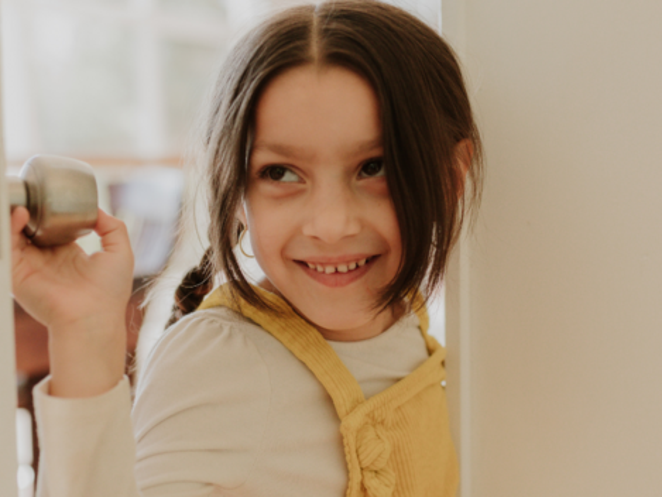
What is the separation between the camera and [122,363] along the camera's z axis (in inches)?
20.8

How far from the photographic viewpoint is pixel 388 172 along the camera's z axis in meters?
0.74

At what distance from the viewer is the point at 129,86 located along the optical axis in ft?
14.2

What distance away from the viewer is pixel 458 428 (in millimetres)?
887

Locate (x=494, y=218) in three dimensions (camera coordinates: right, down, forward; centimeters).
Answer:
(17, -3, 81)

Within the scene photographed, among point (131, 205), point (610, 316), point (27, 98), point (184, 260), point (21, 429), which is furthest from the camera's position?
point (27, 98)

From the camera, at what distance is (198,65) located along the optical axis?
4.73 metres

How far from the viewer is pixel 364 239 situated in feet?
2.58

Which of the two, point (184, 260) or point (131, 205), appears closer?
point (184, 260)

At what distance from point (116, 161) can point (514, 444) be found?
350 cm

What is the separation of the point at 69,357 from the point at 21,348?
1835mm

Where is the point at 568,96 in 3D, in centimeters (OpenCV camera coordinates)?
(22, -14, 73)

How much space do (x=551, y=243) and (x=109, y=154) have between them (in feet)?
12.0

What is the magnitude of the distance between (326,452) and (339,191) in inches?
10.9

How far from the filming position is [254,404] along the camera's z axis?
2.50 ft

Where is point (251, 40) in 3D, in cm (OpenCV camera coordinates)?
(-8, -22, 80)

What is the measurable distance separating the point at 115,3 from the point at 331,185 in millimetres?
3883

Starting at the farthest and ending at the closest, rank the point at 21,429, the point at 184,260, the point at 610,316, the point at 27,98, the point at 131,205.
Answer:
the point at 27,98 → the point at 131,205 → the point at 21,429 → the point at 184,260 → the point at 610,316

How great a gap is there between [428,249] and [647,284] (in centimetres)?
20

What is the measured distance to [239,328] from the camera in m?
0.81

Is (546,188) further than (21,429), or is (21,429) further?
(21,429)

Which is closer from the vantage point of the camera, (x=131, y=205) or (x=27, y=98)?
(x=131, y=205)

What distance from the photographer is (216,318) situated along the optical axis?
810 mm
